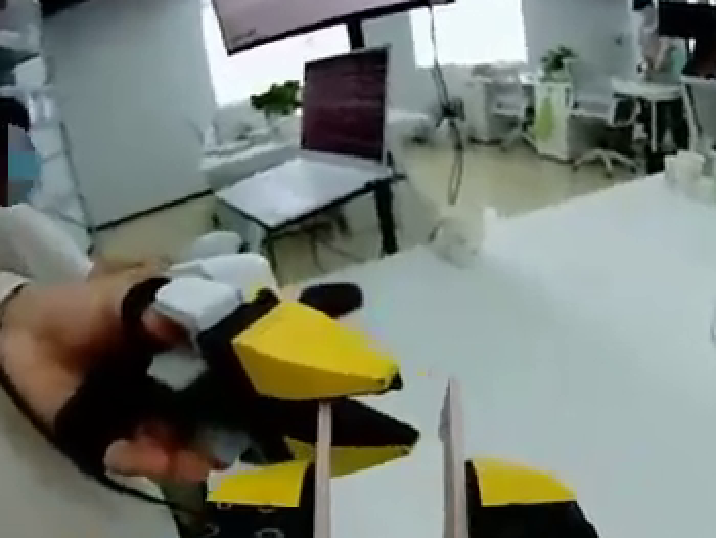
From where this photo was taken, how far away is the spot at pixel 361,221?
~2.86 m

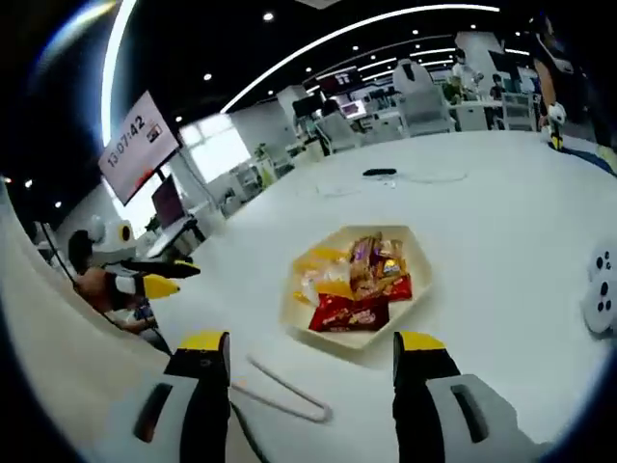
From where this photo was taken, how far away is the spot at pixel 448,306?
~0.19 m

